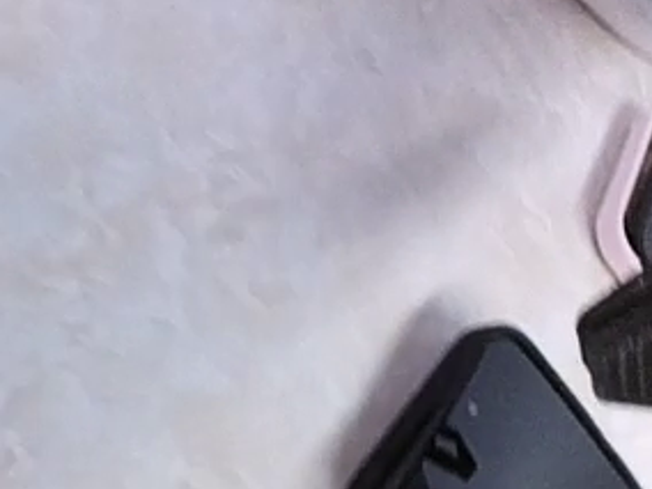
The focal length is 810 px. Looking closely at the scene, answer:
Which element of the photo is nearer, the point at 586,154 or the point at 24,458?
the point at 24,458

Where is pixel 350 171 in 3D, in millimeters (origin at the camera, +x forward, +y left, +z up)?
(226, -7, 20)

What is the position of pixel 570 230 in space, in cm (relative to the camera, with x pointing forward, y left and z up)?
(26.9, -8.3, 0.6)

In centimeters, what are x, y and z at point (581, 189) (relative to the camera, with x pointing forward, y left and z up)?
(28.0, -9.1, 2.0)

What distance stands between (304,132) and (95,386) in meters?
0.092

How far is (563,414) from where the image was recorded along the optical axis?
0.732 ft

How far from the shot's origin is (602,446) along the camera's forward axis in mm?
228

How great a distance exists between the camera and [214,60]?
0.214 m

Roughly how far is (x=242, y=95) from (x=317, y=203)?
3.5cm

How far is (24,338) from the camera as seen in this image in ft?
0.540

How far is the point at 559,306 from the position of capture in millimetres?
255

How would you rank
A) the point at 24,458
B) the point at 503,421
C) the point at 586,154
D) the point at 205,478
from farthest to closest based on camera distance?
1. the point at 586,154
2. the point at 503,421
3. the point at 205,478
4. the point at 24,458

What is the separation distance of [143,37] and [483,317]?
0.124 metres

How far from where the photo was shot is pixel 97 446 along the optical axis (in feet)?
0.543

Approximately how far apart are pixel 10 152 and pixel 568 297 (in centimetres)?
17.6

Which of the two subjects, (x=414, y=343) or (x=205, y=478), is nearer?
(x=205, y=478)

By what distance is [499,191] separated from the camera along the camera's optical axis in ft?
0.839

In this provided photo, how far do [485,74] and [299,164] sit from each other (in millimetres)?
90

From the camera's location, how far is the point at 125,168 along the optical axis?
0.190m

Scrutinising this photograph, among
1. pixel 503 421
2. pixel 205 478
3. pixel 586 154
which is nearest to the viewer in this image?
pixel 205 478

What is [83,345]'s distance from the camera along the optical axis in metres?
0.171

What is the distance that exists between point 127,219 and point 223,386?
45 millimetres
